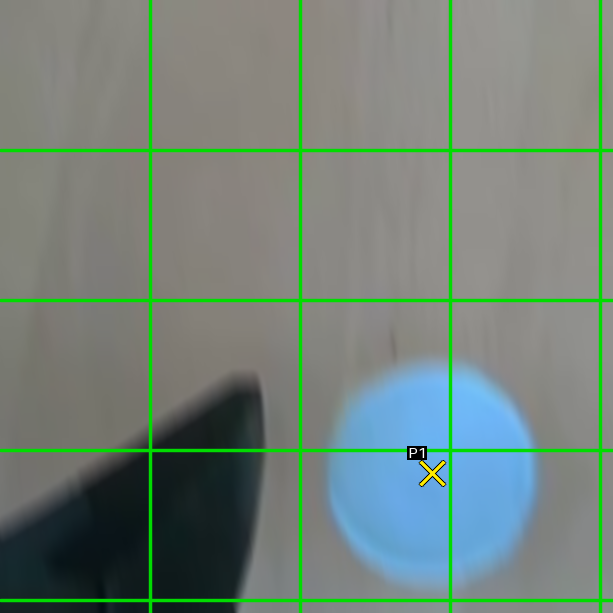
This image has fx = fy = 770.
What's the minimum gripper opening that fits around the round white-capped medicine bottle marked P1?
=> roughly 26 millimeters
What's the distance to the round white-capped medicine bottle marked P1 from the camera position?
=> roughly 95 millimeters
